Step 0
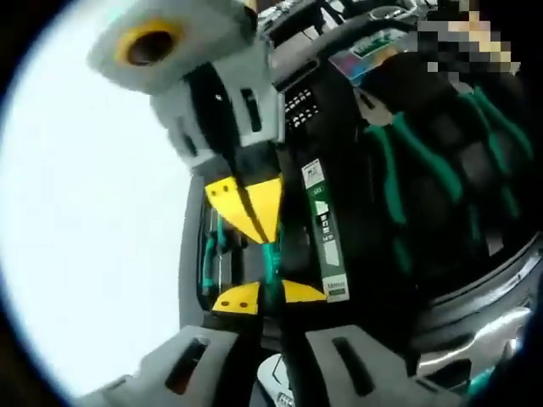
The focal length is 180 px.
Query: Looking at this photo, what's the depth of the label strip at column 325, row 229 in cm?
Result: I'd estimate 11.2 cm.
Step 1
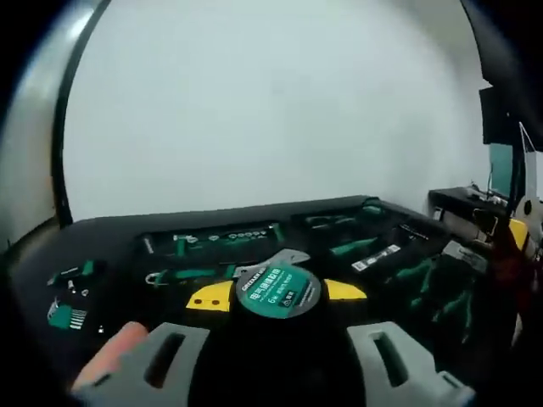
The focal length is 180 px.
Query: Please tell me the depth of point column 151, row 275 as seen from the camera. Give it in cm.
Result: 16.1 cm.
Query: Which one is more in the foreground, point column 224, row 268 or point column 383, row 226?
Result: The closer one is point column 224, row 268.
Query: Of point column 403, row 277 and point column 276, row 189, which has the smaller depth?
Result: Point column 403, row 277 is nearer.
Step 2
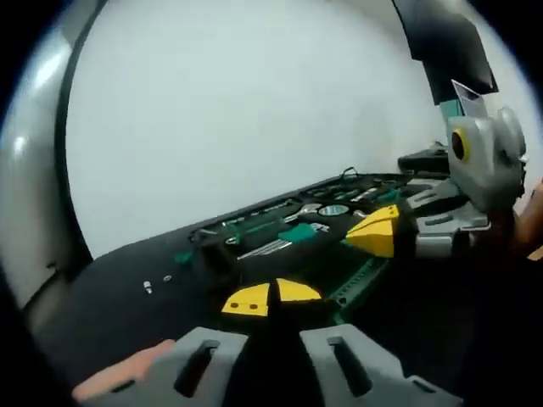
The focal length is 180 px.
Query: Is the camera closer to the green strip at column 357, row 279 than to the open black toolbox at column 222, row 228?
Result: Yes.
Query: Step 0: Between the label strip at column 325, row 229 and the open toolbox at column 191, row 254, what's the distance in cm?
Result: Roughly 28.7 cm in a straight line.
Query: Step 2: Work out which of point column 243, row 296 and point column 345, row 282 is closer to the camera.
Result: Looks like point column 243, row 296.
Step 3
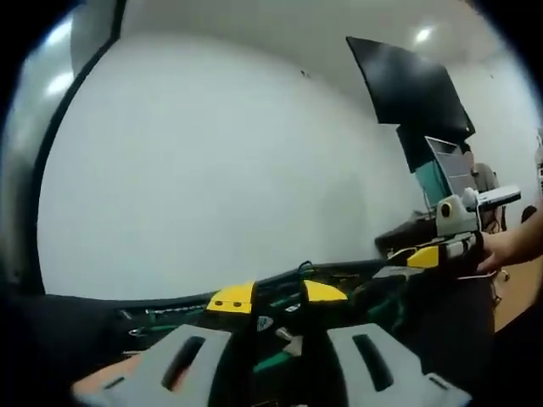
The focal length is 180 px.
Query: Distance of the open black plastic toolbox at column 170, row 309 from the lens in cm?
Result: It's roughly 26.2 cm from the lens.
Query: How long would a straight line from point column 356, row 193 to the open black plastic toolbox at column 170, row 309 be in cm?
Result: Looks like 118.6 cm.
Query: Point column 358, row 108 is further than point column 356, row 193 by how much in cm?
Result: Something like 45.8 cm.
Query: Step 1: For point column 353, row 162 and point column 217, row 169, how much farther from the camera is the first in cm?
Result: Just about 12.3 cm.
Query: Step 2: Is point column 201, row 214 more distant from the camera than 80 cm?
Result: No.
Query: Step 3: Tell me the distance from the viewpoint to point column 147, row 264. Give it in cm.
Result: Close to 45.1 cm.
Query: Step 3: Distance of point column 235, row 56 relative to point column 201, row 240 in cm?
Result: The distance is about 121.9 cm.
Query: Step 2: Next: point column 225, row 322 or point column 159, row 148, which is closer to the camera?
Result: Point column 225, row 322, by the look of it.
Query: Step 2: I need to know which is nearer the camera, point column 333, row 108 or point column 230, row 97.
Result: Point column 230, row 97 is nearer the lens.
